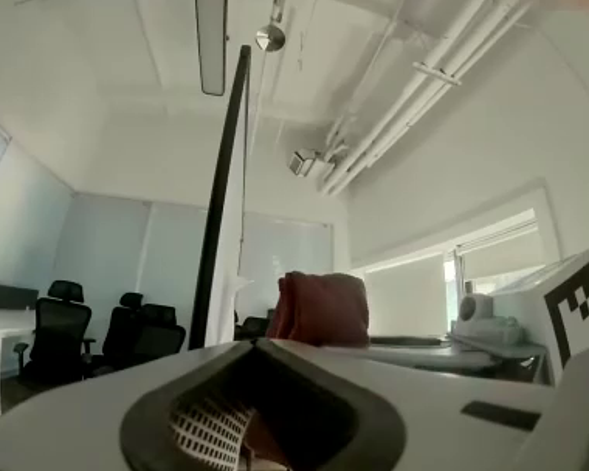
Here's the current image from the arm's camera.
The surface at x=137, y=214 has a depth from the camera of 2.45m.
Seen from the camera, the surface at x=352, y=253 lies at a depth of 3.03m.
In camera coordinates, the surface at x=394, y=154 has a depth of 2.43m.
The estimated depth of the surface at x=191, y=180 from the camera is 2.71m.
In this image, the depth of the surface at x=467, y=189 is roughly 1.55m.
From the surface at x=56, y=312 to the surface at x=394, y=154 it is 3.70m.
